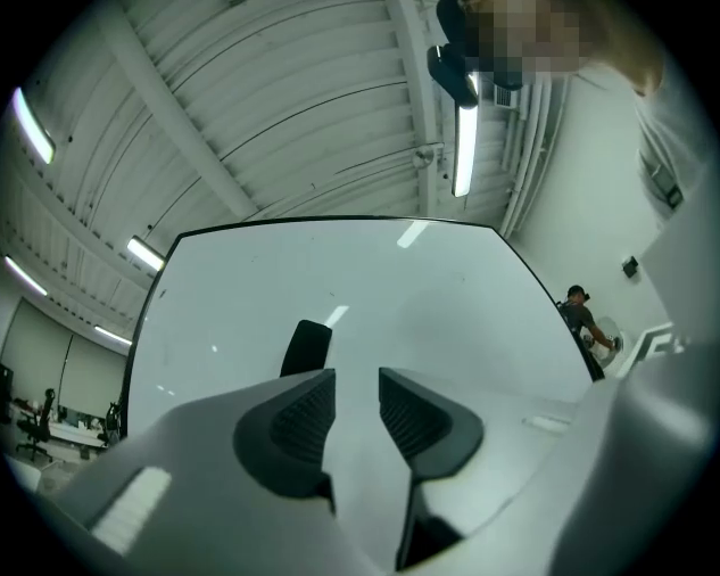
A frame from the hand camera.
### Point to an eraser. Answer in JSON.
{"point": [306, 348]}

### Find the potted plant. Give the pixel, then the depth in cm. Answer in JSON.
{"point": null, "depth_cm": null}

